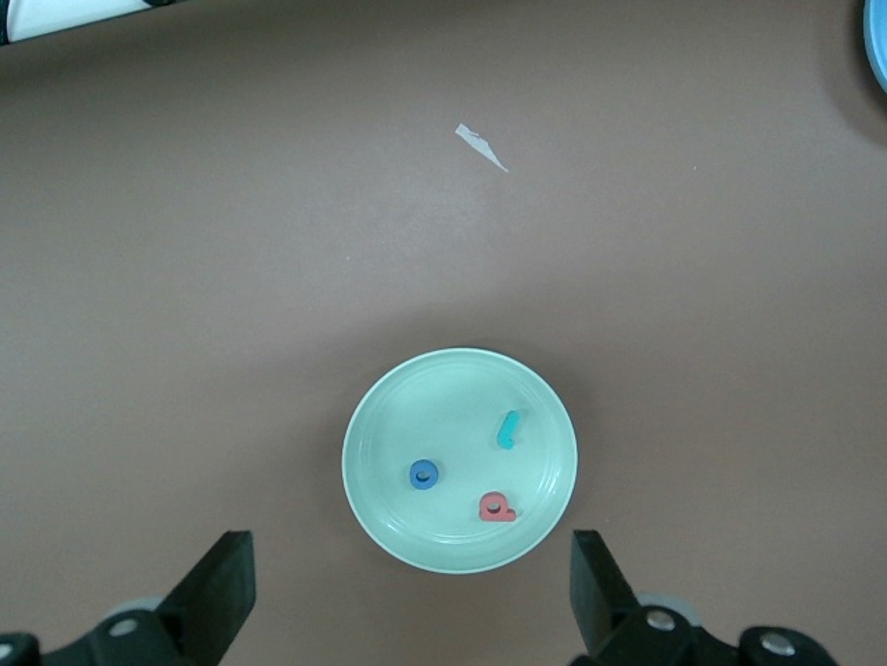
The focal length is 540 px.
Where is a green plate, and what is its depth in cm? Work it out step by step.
Position in the image: (441, 408)
Endpoints: (343, 460), (575, 460)
Size in the image = 575 - 343 = 232 px
Real size ~ 19.6 cm
Depth = focal length * real size / size in the image = 540 * 19.6 / 232 = 45.6 cm
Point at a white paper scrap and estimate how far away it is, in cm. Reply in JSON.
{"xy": [473, 138], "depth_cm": 44.6}
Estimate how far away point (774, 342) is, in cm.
47.8
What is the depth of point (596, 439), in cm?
48.1
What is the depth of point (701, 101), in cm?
45.0
